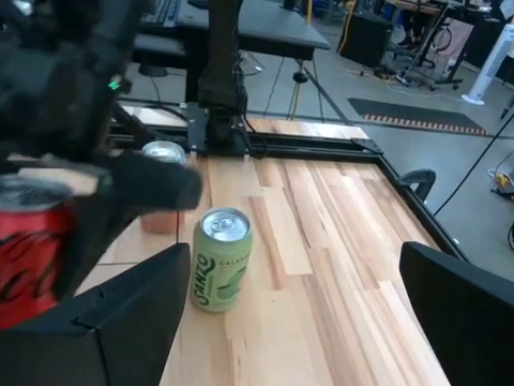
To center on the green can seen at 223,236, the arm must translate left.
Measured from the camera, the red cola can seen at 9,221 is 18.1 cm away.
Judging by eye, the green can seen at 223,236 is 35.8 cm from the camera.
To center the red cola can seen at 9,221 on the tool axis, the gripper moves 14.7 cm to the left and 2.0 cm down.
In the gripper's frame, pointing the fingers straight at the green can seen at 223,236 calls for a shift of 5.7 cm to the left and 10.9 cm down.
